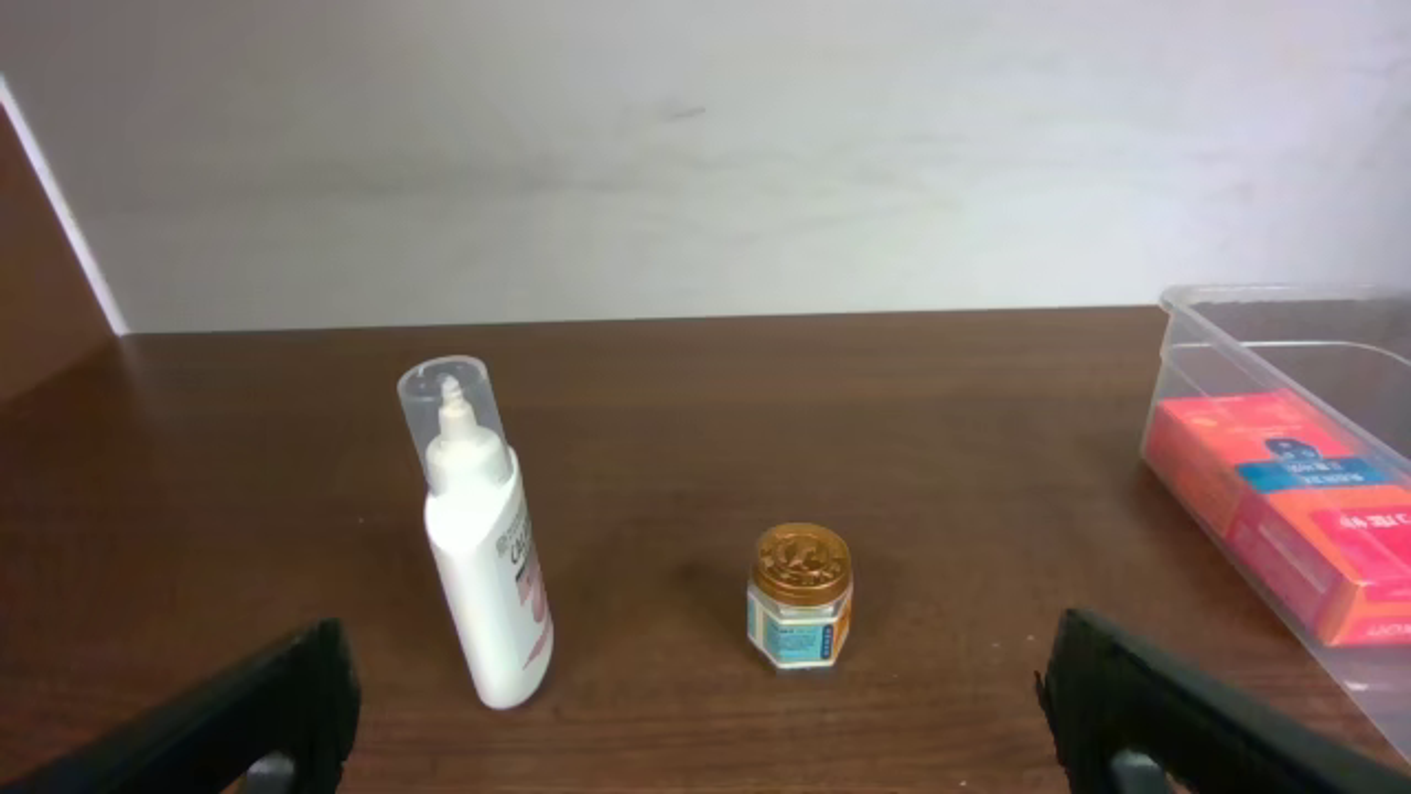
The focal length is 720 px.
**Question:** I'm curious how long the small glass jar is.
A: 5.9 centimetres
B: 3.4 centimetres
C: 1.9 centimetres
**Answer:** A: 5.9 centimetres

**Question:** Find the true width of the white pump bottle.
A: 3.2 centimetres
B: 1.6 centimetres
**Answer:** A: 3.2 centimetres

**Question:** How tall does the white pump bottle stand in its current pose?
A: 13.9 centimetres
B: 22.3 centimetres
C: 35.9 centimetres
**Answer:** A: 13.9 centimetres

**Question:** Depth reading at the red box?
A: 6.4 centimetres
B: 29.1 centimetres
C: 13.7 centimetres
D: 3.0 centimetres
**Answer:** B: 29.1 centimetres

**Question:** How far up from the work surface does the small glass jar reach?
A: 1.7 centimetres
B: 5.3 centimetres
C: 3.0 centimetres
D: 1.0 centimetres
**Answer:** B: 5.3 centimetres

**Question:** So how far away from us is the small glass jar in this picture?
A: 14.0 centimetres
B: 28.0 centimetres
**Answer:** B: 28.0 centimetres

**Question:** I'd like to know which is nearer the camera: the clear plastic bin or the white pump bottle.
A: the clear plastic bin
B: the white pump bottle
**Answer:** B: the white pump bottle

